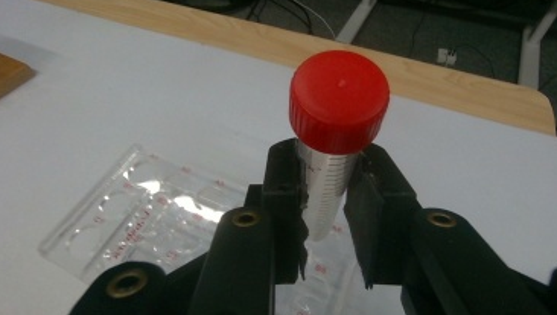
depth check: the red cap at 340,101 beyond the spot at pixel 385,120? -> No
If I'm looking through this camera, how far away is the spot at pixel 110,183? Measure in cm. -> 20.1 cm
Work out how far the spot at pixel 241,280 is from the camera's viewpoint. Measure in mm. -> 54 mm
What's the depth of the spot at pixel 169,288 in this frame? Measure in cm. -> 6.3 cm
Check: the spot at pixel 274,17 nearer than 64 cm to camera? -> No
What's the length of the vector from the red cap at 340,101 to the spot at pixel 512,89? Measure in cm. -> 41.3 cm
